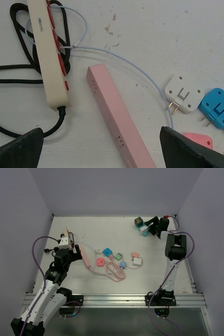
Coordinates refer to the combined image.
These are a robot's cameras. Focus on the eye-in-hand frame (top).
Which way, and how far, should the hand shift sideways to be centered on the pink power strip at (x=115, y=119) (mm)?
Right: 12 millimeters
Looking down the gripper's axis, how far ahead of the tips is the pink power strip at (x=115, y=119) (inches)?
3.5 inches
